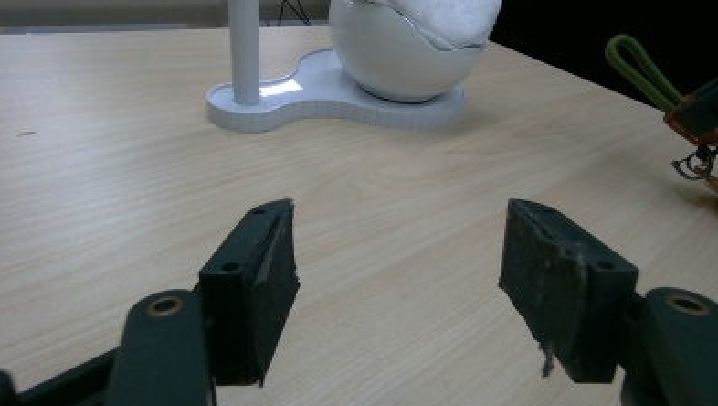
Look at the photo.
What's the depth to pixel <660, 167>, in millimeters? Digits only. 351
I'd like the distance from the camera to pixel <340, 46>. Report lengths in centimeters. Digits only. 31.6
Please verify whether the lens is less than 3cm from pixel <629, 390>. no
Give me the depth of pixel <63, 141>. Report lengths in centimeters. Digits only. 24.4
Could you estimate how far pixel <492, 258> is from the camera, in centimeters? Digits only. 21.9
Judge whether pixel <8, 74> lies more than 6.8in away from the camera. yes
